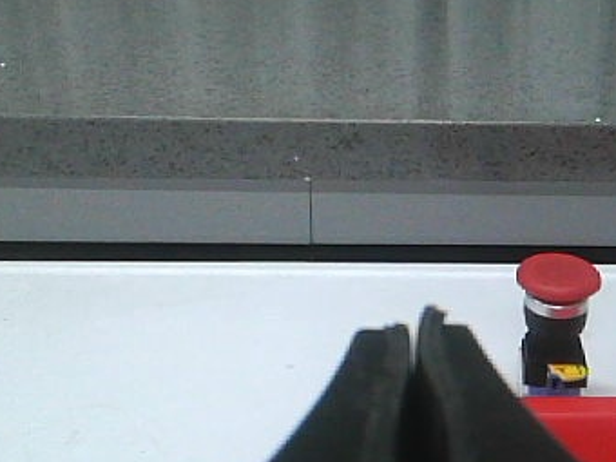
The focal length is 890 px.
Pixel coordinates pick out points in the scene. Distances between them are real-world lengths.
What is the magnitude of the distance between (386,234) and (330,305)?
73 millimetres

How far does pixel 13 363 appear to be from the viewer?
493 mm

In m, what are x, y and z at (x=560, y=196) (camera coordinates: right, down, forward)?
(0.161, -0.022, 0.552)

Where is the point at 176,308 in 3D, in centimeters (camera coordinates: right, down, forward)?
(-7.6, 4.5, 53.5)

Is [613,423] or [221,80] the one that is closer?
[613,423]

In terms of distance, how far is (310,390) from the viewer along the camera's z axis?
459 millimetres

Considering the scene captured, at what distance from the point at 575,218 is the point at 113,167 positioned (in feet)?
0.965

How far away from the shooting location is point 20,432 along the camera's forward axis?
0.441 meters

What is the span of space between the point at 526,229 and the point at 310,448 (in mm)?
500

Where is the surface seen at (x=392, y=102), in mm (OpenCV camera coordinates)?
(54, -83, 571)

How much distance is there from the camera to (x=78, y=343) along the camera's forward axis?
1.665 ft

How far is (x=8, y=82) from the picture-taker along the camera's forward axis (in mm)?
623

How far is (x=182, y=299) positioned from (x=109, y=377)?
8.1cm

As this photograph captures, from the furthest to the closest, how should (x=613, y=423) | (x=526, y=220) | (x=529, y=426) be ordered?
1. (x=526, y=220)
2. (x=613, y=423)
3. (x=529, y=426)

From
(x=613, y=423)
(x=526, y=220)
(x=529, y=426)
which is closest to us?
(x=529, y=426)

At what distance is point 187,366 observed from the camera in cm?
48.2

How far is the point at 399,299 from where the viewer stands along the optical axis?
53.5 centimetres

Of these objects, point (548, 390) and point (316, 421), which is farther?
point (548, 390)

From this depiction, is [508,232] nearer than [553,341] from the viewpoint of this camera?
No

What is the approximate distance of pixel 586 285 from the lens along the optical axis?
15.40 inches

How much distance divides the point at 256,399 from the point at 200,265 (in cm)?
14.9

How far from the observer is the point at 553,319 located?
398 mm

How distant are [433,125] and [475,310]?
0.375 ft
